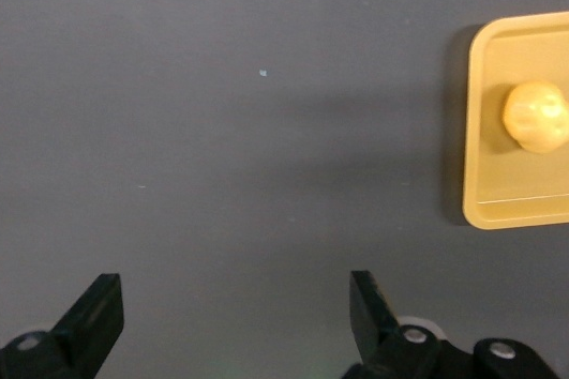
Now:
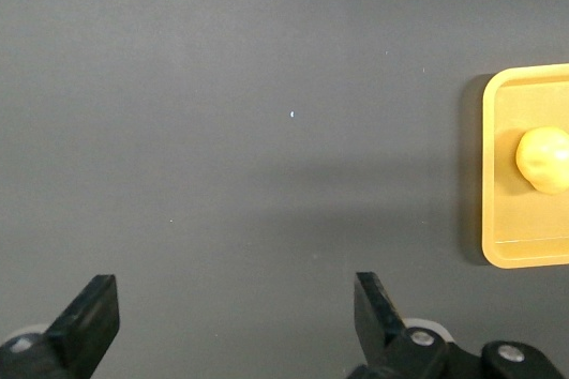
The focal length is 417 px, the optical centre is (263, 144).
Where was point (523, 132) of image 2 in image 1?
[512, 86]
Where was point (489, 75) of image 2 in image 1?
[478, 26]
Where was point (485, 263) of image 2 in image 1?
[466, 224]
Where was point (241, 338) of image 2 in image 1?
[220, 300]
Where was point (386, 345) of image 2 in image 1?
on the gripper
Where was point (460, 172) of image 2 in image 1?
[443, 131]
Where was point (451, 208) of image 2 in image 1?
[434, 168]
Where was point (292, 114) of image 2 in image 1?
[264, 72]
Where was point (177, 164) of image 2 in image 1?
[143, 129]
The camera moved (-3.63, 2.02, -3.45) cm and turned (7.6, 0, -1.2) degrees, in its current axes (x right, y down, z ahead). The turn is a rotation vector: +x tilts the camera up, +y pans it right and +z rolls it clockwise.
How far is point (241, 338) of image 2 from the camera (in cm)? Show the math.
Match in image 1: (220, 300)
Lens distortion: small
Without the rotation = (220, 300) rotated by (-7.6, 0, 1.2) degrees = (213, 366)
Shift in x = 213 - 241 = -28 px
Pixels from centre = 213 - 263 = -50 px
Depth = (focal length · move right - pixels from centre · move ahead) / shift = (417 · (-3.63) - (-50) · (-3.45)) / (-28) = (-1513.71 - 172.5) / (-28) = -1686.21 / (-28) = 60.2 cm
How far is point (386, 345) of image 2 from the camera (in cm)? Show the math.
Match in image 1: it moves with the camera, so can't triangulate
Depth ≈ 11.3 cm
